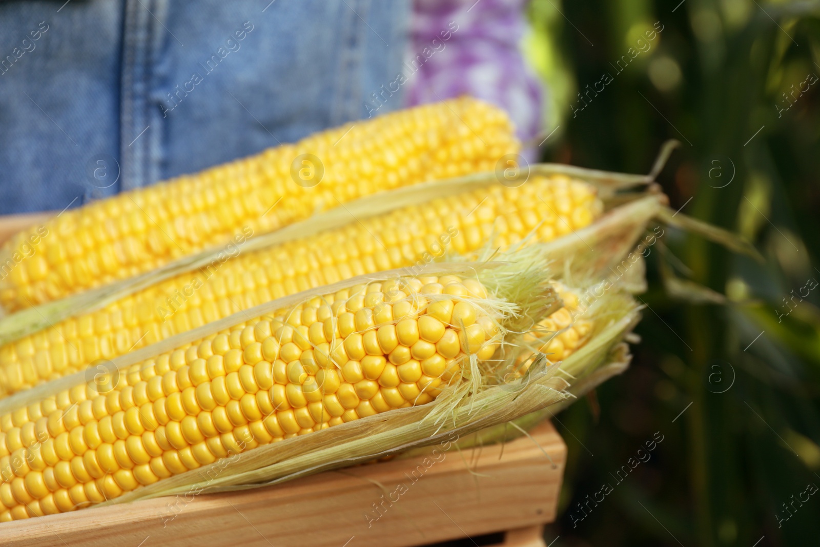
**What distance is the corn cob near [559, 329] from the camera at? Round it.**
30 centimetres

**Tell me if the surface at [200, 306] is beyond 20 centimetres from the camera.**
yes

**what is distance of the surface at [47, 114] to the camera
Round it.**
42 centimetres

